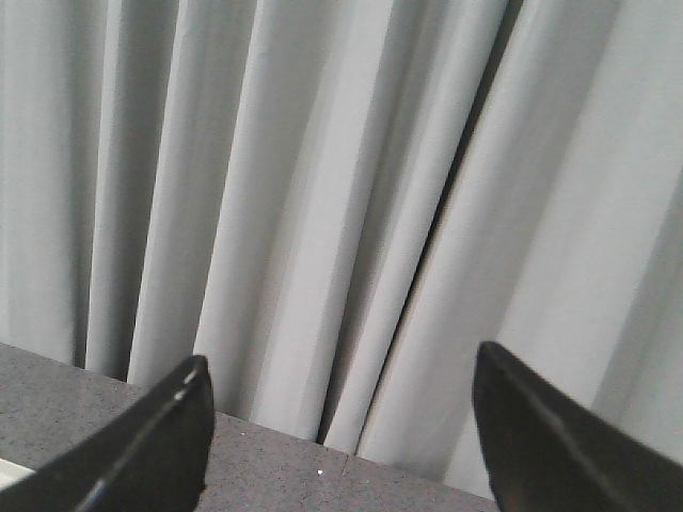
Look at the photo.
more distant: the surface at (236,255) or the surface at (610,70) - the surface at (236,255)
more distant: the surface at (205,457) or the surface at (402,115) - the surface at (402,115)
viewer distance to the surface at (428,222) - 61.0 centimeters
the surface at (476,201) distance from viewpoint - 58.6 centimeters
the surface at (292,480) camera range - 60.0 centimeters
